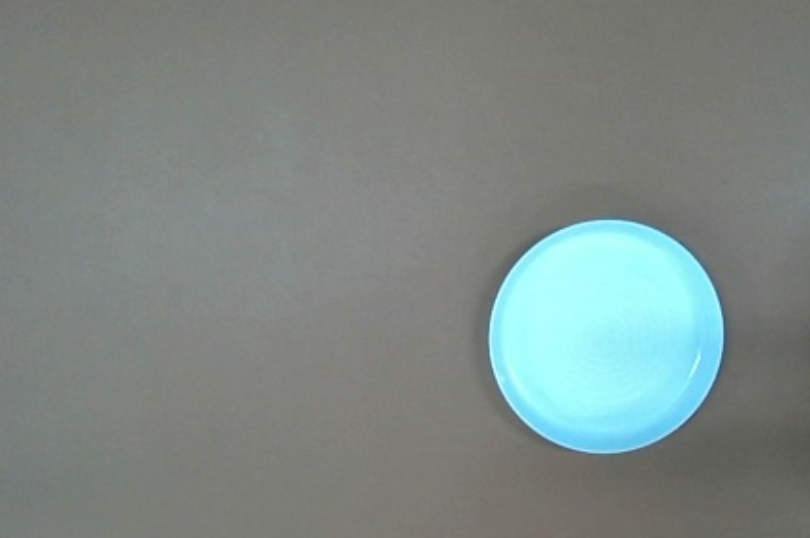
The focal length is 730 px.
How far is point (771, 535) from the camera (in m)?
0.623
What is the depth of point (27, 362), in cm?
60.1
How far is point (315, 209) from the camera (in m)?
0.583
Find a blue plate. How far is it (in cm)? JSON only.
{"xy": [607, 339], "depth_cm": 59.3}
